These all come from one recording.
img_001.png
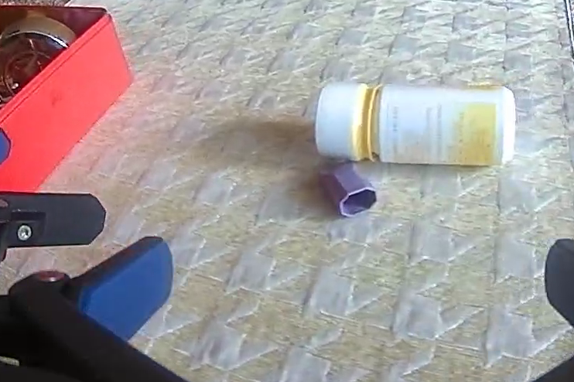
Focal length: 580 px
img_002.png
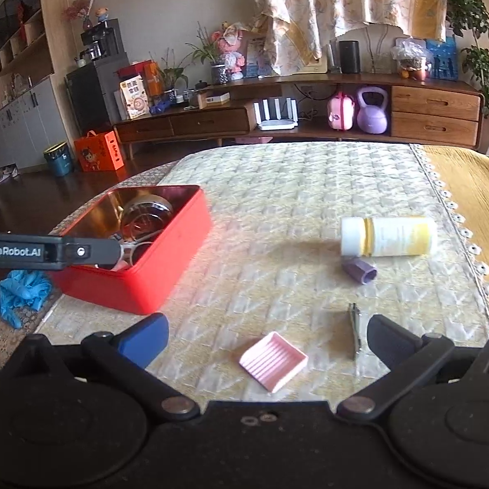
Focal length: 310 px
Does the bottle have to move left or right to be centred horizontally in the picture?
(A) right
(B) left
(B)
